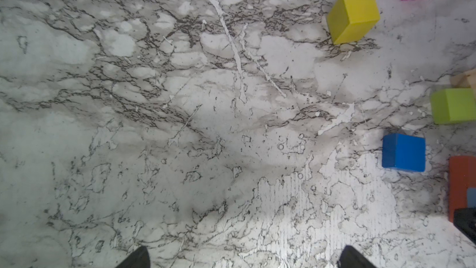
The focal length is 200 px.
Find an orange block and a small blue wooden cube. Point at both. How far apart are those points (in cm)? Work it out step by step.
Orange block: at (470, 170), depth ≈ 17.9 cm
Small blue wooden cube: at (402, 147), depth ≈ 17.7 cm
Difference across the image ≈ 6.8 cm
Depth difference = 17.9 - 17.7 = 0.2 cm
Total distance = sqrt(difference across the image^2 + depth difference^2) = sqrt(6.8^2 + 0.2^2) = 6.8 cm
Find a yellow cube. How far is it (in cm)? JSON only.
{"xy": [352, 17], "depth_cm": 17.2}
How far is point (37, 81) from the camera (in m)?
0.171
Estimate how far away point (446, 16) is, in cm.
21.7
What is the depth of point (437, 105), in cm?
19.6
